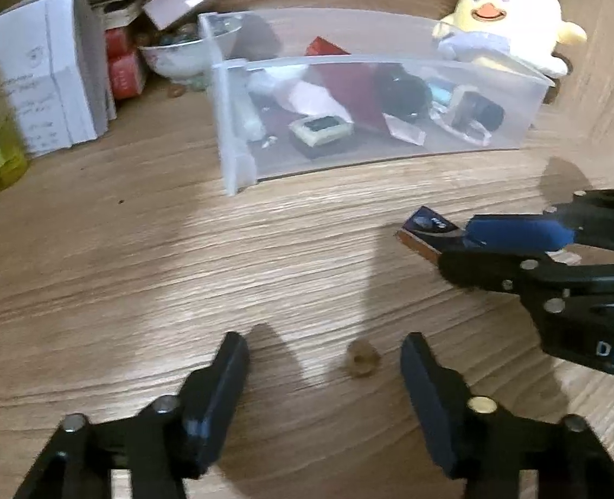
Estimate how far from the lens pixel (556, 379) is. 11.7 cm
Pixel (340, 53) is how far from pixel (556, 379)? 28.2 cm
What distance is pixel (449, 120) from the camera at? 20.2 cm
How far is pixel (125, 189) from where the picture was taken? 19.2 cm
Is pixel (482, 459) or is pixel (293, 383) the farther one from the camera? Pixel (293, 383)
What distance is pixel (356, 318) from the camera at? 14.1 cm
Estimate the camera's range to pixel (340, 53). 25.1 cm
